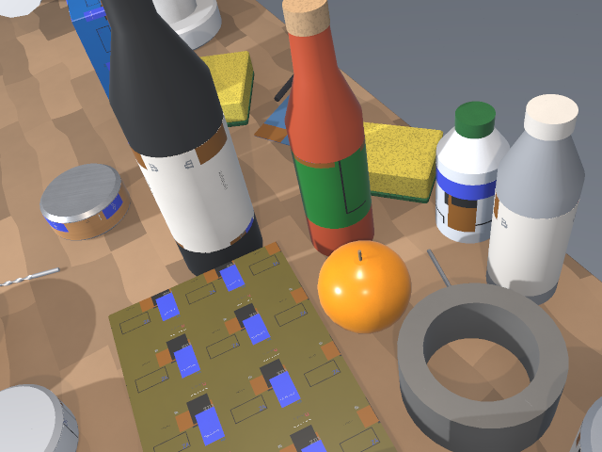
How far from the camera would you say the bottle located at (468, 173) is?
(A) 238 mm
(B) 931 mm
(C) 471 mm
C
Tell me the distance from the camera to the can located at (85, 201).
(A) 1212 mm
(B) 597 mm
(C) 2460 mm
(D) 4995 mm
B
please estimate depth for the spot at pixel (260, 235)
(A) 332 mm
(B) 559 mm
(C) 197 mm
B
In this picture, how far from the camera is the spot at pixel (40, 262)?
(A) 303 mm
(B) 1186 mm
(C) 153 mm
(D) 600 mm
D
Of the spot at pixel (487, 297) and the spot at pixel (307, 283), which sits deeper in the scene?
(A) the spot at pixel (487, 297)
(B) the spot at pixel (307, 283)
B
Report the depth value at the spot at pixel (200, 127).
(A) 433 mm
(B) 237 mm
A
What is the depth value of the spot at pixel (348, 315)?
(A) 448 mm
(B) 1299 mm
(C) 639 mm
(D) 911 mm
A
